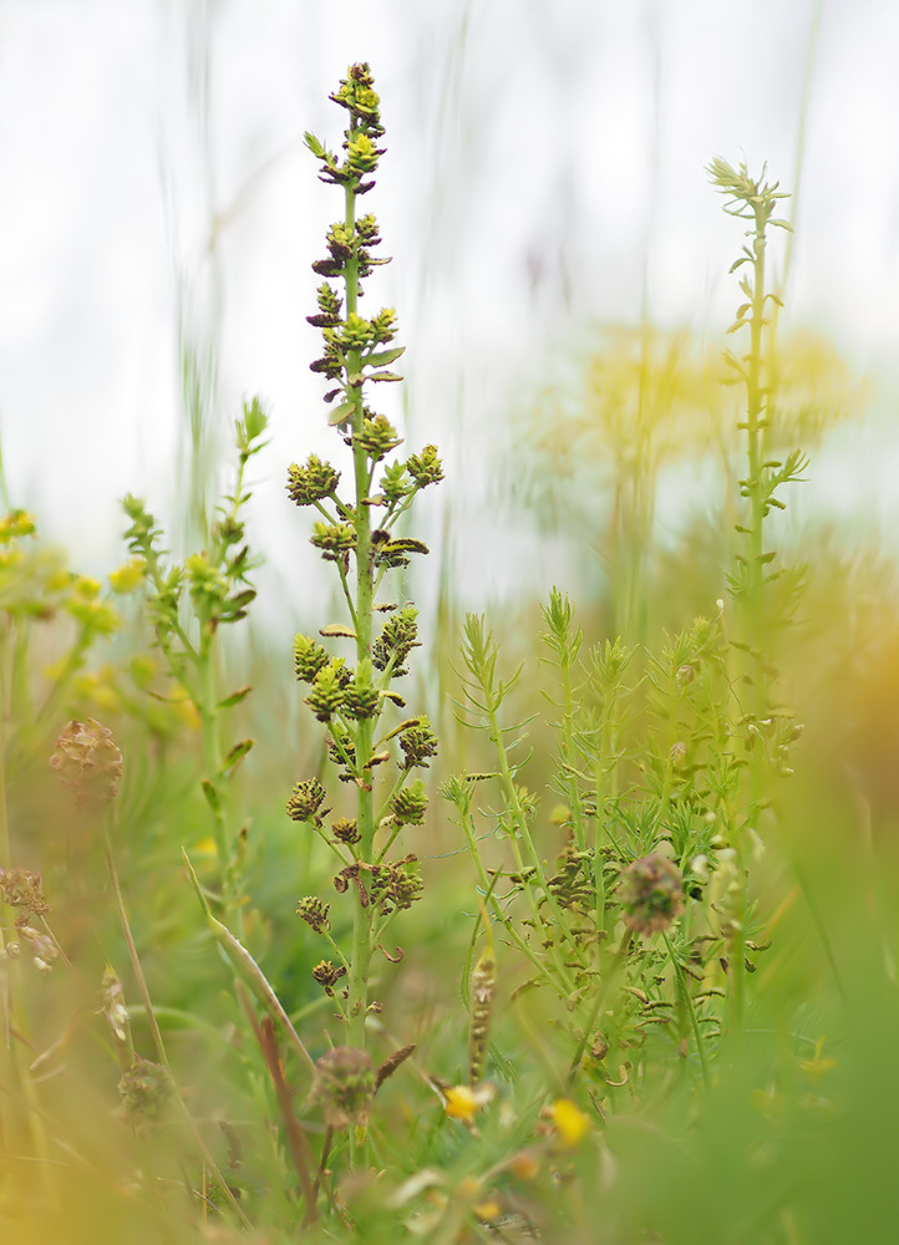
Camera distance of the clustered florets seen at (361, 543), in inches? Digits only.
11
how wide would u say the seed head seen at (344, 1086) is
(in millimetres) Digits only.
13
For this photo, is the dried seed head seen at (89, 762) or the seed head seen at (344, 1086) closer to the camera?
seed head
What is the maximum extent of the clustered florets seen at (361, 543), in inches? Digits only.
7
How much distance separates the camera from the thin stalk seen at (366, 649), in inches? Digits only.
10
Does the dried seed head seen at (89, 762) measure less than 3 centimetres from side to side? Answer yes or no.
Yes
